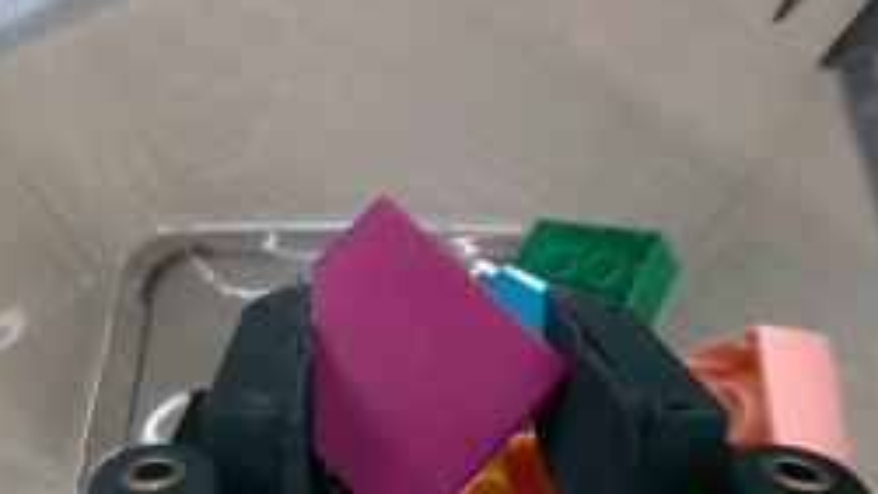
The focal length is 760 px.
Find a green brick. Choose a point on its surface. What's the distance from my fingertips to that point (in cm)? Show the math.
Where the fingertips would meet: pixel (426, 341), depth ≈ 11.2 cm
Green brick: pixel (599, 261), depth ≈ 24.8 cm
Ahead = object depth - fingertip depth = 24.8 - 11.2 = 13.6 cm
Right of the fingertips ≈ 6.7 cm
Down from the fingertips ≈ -1.8 cm
Straight-line distance = √(ahead² + right² + down²) = √(13.6² + 6.7² + (-1.8)²) = 15.3 cm
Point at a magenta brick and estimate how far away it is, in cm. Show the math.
Position in the image: (421, 376)
Opposite edges: (312, 291), (488, 456)
Apparent size = √((488 - 312)² + (456 - 291)²) = 241 px
True size ≈ 2.9 cm
Depth = focal length × true size / apparent size = 760 × 2.9 / 241 = 9.1 cm
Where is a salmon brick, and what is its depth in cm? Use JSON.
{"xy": [771, 387], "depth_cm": 15.3}
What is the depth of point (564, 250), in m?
0.258
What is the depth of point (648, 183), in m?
0.257
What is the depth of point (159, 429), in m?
0.257
